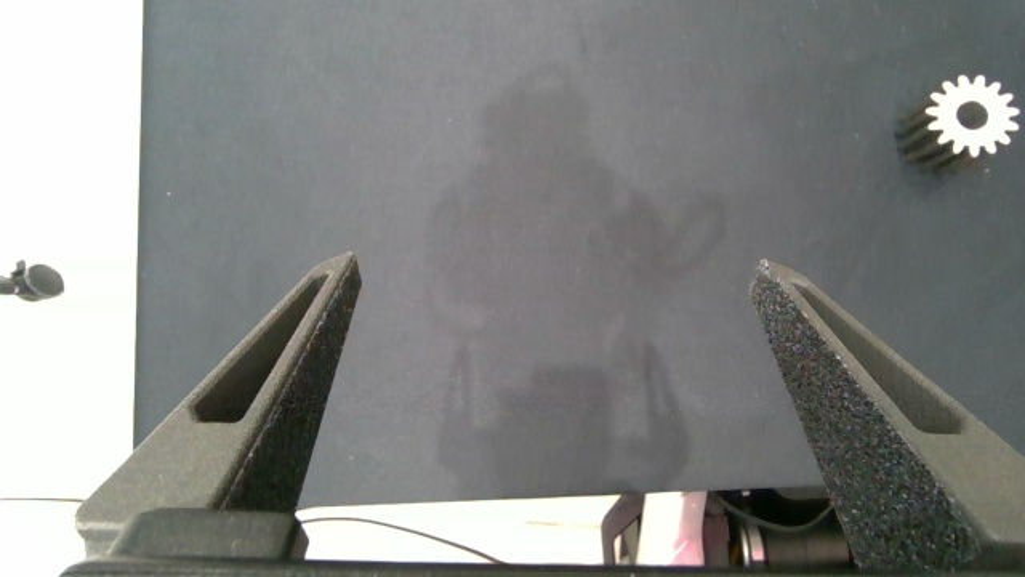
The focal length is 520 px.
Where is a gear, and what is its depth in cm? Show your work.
Location: (958, 125)
Edge pixels: (943, 86), (970, 159)
Apparent size = √((970 - 943)² + (159 - 86)²) = 78 px
True size ≈ 3.9 cm
Depth = focal length × true size / apparent size = 520 × 3.9 / 78 = 26.0 cm
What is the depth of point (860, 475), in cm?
8.4
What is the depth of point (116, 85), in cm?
32.8
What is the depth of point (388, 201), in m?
0.304
